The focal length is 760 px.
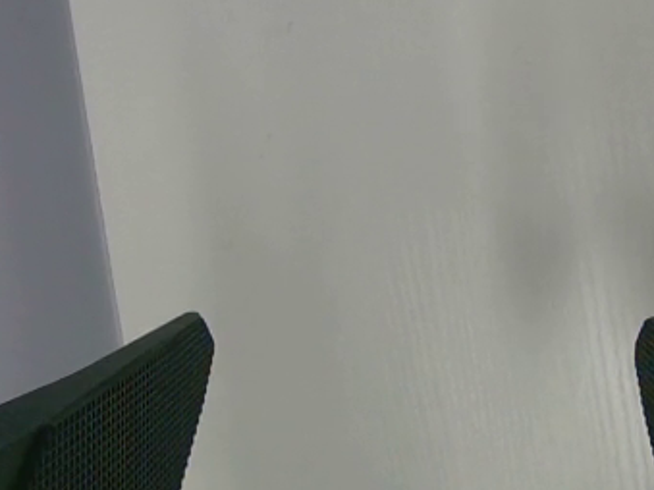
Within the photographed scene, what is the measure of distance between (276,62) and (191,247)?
9.5 centimetres

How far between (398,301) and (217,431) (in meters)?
0.114

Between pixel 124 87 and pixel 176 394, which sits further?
pixel 124 87

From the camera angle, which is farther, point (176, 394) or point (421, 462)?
point (421, 462)

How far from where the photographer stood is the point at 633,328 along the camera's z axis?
0.873ft

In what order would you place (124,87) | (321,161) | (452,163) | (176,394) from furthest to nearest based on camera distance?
(124,87)
(321,161)
(452,163)
(176,394)

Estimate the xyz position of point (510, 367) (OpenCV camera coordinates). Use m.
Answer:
(0.072, 0.048, 0.290)

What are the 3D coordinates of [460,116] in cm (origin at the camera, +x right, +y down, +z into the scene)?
(5.2, -5.0, 29.1)

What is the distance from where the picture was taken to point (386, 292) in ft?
1.028

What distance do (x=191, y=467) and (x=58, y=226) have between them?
0.481ft

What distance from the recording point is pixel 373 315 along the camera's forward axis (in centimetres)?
31.7

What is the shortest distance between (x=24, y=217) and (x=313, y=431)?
0.189 meters

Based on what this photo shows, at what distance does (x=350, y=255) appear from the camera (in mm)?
321

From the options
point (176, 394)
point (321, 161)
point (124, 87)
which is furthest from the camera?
point (124, 87)

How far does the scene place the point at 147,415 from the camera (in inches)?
4.82

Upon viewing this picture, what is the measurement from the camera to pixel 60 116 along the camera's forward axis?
0.418 m

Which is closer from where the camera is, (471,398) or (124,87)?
(471,398)

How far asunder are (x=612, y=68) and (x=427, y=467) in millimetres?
176

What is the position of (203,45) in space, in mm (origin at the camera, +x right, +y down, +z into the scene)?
(-55, -90, 347)

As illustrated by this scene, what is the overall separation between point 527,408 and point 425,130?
11.7 cm

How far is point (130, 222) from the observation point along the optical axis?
0.377 metres

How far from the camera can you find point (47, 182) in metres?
0.415

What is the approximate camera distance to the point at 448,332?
302mm
